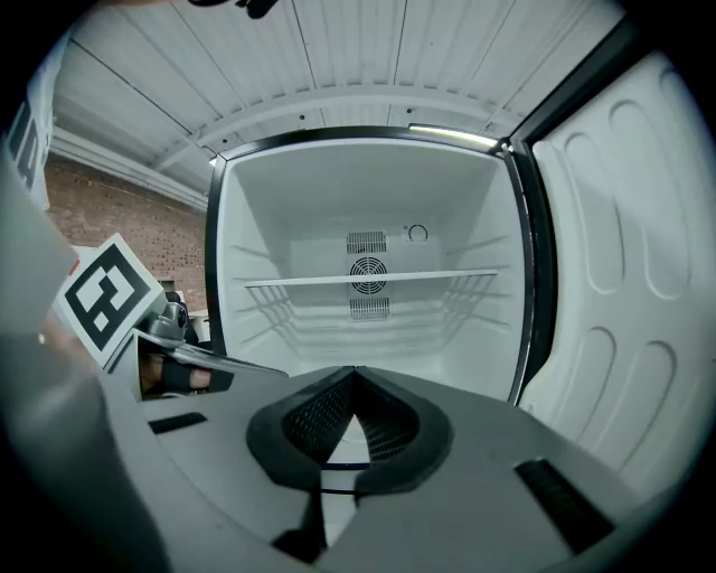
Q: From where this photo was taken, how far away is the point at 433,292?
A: 37.7cm, roughly.
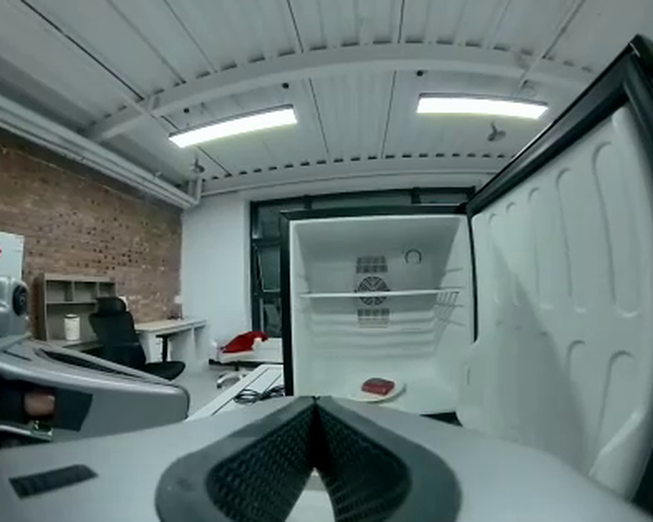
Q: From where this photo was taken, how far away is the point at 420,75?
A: 192.8cm, roughly.
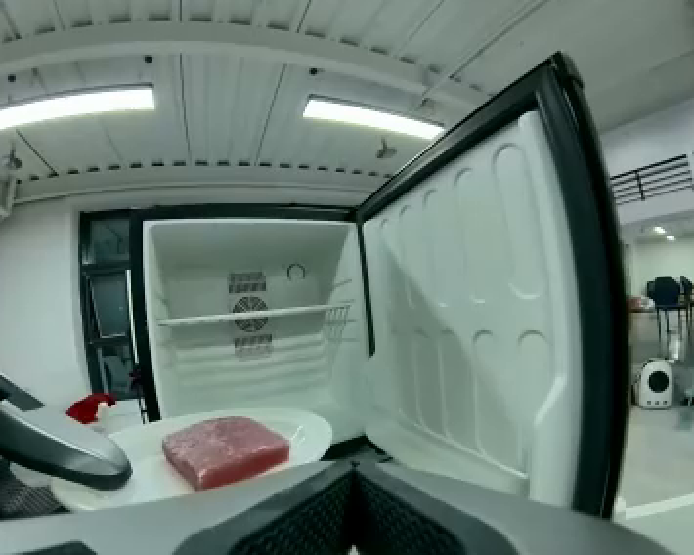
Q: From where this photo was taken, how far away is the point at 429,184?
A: 37.8cm, roughly.
